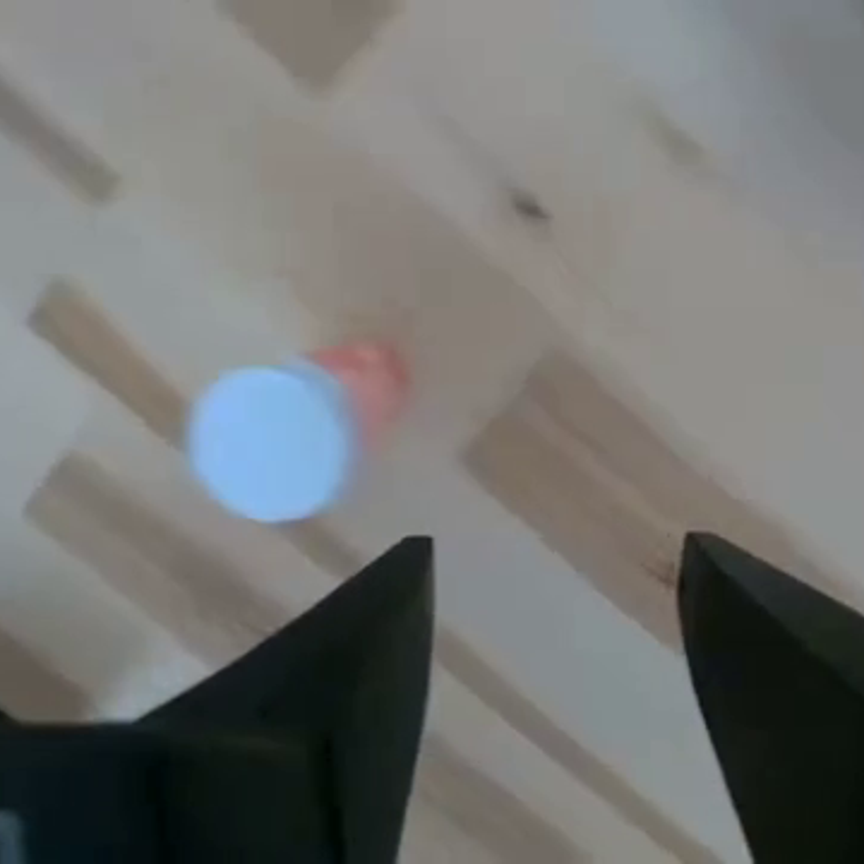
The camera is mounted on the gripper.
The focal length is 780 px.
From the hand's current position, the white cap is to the left.
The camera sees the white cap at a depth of 12.5 centimeters.
